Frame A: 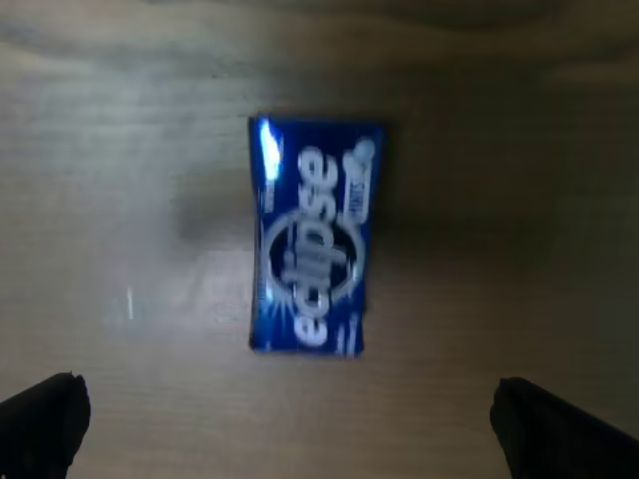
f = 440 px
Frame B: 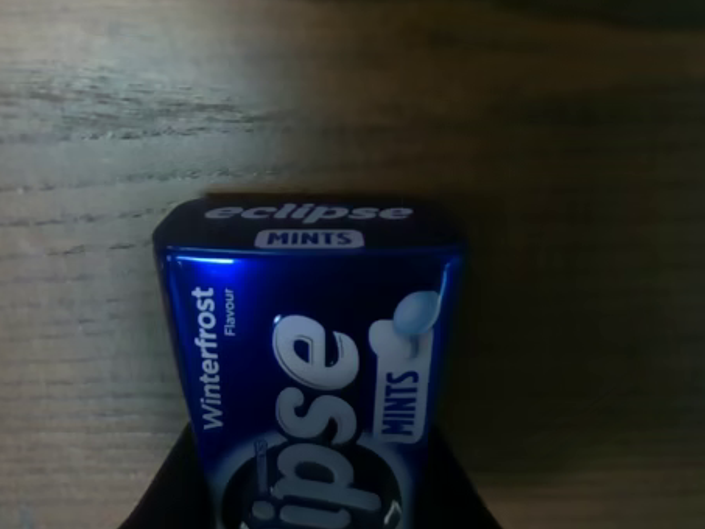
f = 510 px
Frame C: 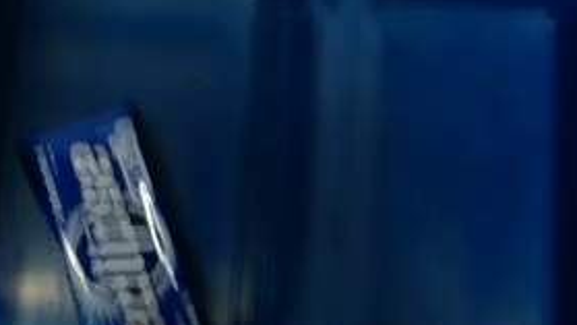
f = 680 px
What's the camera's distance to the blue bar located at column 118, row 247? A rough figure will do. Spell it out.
One hundred ninety-one millimetres
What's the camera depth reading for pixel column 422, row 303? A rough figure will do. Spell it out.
Two hundred thirty millimetres
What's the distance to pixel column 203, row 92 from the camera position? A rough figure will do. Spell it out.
Two hundred twenty-four millimetres
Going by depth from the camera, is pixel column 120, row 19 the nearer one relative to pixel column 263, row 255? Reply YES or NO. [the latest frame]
NO
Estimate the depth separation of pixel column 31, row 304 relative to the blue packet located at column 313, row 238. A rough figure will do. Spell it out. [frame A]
Twenty-five millimetres
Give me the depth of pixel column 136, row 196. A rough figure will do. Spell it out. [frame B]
Seventy-four millimetres
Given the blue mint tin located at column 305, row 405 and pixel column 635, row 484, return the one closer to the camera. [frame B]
The blue mint tin located at column 305, row 405
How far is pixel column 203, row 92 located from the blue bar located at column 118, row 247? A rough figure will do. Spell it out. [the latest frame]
Sixty-two millimetres
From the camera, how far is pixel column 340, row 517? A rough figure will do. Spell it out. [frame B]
Sixty-eight millimetres
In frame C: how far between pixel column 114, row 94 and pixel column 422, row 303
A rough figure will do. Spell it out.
One hundred twenty millimetres
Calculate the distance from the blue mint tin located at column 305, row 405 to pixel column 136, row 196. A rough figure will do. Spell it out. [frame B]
Forty millimetres
